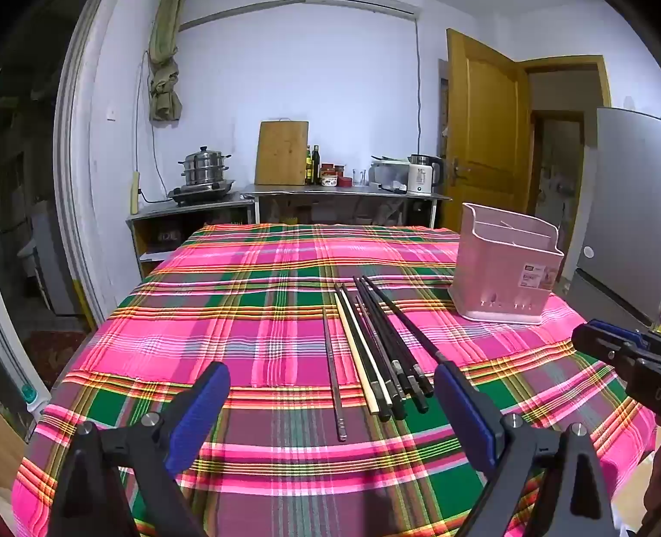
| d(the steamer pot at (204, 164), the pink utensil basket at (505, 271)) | 1.45 metres |
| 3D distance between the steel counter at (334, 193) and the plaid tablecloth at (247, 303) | 1.09 metres |
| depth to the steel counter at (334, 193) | 1.33 metres |
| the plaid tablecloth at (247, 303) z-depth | 0.33 metres |
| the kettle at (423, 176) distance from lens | 1.37 metres |
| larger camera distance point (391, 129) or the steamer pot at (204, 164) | Point (391, 129) |
